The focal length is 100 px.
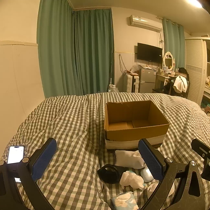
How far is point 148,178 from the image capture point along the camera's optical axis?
204 millimetres

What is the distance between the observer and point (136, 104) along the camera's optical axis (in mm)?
451

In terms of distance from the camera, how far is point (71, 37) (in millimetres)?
1831

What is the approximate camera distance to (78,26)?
1853 mm

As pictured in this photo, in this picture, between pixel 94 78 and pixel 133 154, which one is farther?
pixel 94 78

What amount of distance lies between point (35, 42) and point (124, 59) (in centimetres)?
206.8

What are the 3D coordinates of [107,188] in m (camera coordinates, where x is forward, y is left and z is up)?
(0.192, -0.011, -0.218)

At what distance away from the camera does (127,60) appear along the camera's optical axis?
89.24 inches

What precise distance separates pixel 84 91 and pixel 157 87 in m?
1.897

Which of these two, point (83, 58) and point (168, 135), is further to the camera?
point (83, 58)

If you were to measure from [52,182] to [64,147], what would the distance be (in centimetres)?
12.8

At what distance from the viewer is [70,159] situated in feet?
0.758

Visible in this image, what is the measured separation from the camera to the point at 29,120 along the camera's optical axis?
0.472 m

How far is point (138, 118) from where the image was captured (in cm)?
47.8

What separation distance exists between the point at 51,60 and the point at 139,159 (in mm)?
1330

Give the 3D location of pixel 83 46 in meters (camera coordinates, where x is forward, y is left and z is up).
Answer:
(2.130, 0.503, 1.472)

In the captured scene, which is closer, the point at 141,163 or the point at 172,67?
the point at 141,163

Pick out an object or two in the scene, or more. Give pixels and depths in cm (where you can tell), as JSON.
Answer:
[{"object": "lit phone", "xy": [15, 154]}, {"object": "tissue pack", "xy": [125, 200]}, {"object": "pale blue earbud case", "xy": [146, 175], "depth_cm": 21.5}, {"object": "small white plush toy", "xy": [131, 179], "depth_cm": 19.2}]
